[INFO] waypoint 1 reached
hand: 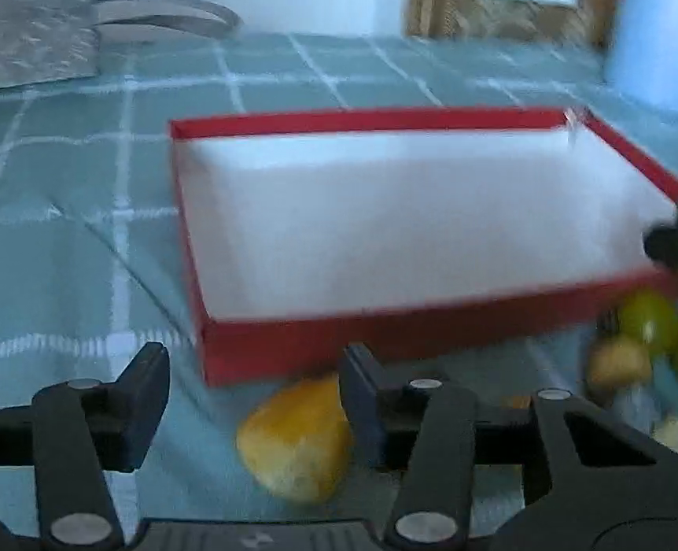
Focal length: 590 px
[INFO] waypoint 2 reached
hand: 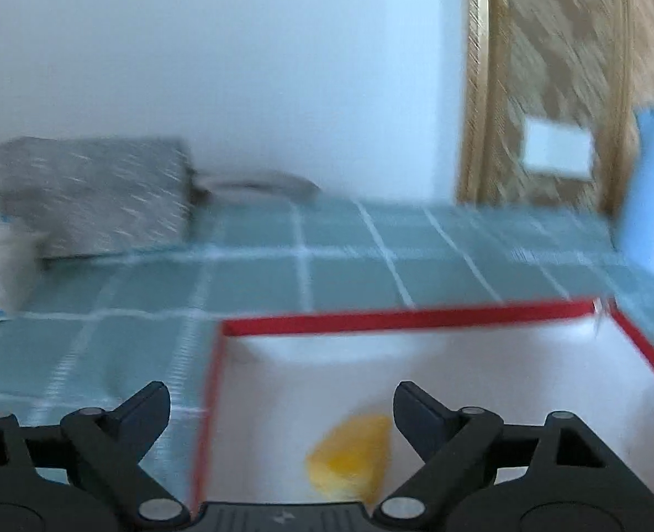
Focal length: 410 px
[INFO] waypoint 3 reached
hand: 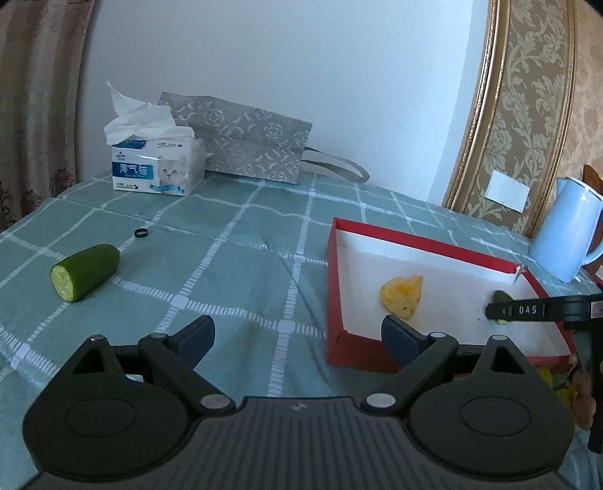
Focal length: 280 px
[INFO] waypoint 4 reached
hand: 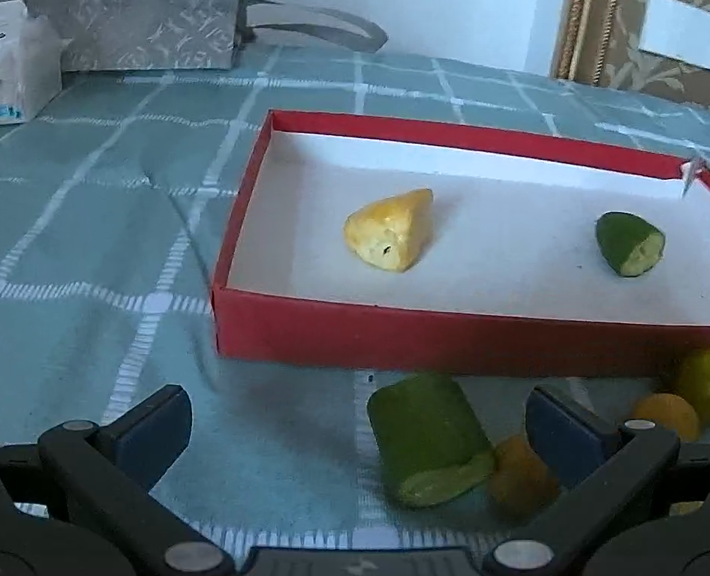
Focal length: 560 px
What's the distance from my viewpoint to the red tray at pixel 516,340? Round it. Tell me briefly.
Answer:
Maybe 0.20 m.
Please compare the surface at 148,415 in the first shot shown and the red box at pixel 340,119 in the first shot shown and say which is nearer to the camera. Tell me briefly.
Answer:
That's the surface at 148,415 in the first shot shown.
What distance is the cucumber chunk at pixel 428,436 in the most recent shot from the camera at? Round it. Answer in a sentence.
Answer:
The cucumber chunk at pixel 428,436 in the most recent shot sits about 0.15 m away.
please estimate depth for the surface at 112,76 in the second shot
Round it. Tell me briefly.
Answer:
I'd estimate 0.59 m.
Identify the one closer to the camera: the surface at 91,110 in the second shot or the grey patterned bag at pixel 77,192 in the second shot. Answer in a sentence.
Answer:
It looks like the grey patterned bag at pixel 77,192 in the second shot is nearer.
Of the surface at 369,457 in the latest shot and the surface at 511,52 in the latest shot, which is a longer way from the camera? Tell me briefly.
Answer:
That's the surface at 511,52 in the latest shot.
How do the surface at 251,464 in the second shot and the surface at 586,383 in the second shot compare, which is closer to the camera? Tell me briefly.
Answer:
The surface at 251,464 in the second shot.
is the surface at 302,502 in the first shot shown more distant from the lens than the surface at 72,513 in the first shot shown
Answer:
Yep.
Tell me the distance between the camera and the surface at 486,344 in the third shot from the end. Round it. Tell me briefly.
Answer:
That's 0.28 m.
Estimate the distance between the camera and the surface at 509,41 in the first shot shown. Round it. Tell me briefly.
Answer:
That's 0.75 m.
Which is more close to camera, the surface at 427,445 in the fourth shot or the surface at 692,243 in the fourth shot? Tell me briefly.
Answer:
That's the surface at 427,445 in the fourth shot.
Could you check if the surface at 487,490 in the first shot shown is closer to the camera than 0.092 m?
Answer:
Nope.
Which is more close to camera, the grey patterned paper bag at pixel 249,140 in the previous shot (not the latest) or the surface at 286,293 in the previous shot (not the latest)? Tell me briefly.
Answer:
the surface at 286,293 in the previous shot (not the latest)
